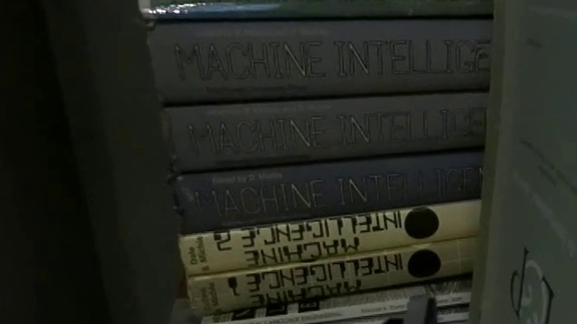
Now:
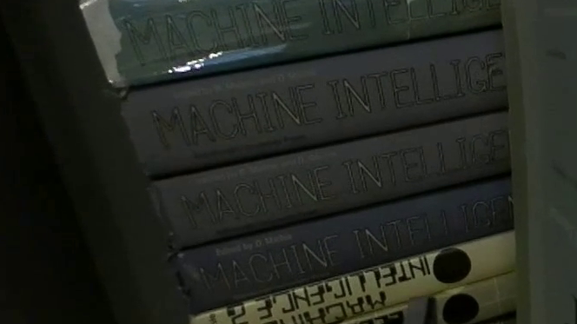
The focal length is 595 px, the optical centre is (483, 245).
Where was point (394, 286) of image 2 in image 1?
[368, 234]
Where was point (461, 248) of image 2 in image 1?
[432, 209]
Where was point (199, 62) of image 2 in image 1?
[223, 7]
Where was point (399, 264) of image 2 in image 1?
[375, 215]
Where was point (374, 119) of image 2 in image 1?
[371, 81]
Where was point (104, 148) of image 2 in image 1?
[108, 75]
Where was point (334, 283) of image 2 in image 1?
[315, 224]
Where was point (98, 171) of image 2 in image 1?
[99, 97]
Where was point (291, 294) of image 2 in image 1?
[274, 228]
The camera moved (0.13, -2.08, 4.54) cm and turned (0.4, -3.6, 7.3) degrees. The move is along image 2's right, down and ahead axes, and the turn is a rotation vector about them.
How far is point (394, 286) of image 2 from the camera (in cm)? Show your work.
Match in image 1: (368, 234)
Lens distortion: small
With the camera's turn undone = (368, 234) rotated by (-0.4, 3.6, -7.3) degrees = (406, 250)
Disparity in y = 250 - 286 = -36 px
Pixels from centre = 250 - 245 = 5 px
Depth = (focal length × move down - pixels from centre × move ahead) / disparity = (595 × (-2.08) - 5 × 4.54) / (-36) = (-1237.6 - 22.7) / (-36) = -1260.3 / (-36) = 35.0 cm
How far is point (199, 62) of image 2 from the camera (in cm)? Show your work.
Match in image 1: (223, 7)
Lens distortion: small
With the camera's turn undone = (223, 7) rotated by (-0.4, 3.6, -7.3) degrees = (240, 50)
Disparity in x = 240 - 199 = 41 px
Pixels from centre = 240 - 483 = -243 px
Depth = (focal length × move right - pixels from centre × move ahead) / disparity = (595 × 0.13 - (-243) × 4.54) / 41 = (77.35 - (-1103.22)) / 41 = 1180.57 / 41 = 28.8 cm
